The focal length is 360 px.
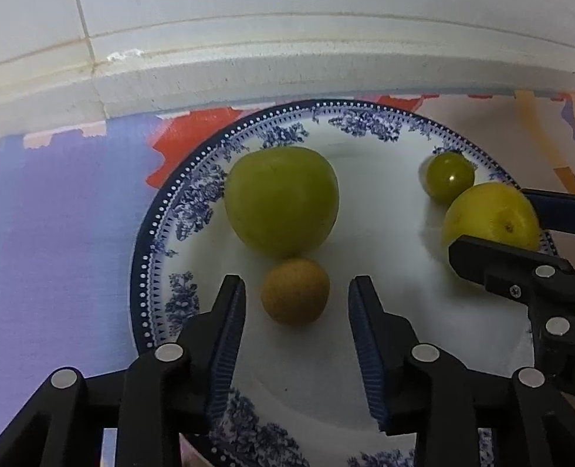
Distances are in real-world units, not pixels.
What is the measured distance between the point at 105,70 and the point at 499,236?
222 mm

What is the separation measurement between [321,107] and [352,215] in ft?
0.239

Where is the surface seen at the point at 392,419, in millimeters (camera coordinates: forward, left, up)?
(69, -22, -41)

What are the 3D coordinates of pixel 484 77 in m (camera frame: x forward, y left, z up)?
(0.225, -0.150, 0.115)

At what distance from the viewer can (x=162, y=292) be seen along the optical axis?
5.70 inches

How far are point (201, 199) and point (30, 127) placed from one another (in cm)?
13.8

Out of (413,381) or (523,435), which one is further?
(413,381)

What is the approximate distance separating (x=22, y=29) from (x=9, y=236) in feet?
0.395

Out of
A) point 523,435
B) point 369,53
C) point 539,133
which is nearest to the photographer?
point 523,435

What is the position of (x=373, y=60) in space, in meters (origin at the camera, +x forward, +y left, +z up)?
(0.203, -0.054, 0.108)

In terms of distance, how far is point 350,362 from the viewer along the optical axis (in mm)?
145

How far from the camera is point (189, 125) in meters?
0.201

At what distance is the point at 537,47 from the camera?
0.218m

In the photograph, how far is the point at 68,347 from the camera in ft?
0.455

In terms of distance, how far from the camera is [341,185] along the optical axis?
191 millimetres

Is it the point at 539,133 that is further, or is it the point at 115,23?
the point at 539,133

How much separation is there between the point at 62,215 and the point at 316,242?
0.449 ft

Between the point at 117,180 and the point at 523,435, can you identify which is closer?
the point at 523,435

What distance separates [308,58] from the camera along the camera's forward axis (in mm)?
195

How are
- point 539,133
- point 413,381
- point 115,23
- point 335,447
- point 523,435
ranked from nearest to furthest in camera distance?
1. point 523,435
2. point 413,381
3. point 335,447
4. point 115,23
5. point 539,133

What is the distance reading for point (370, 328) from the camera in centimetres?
9.2

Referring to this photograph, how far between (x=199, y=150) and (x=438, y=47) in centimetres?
17.3

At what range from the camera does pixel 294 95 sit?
216 millimetres
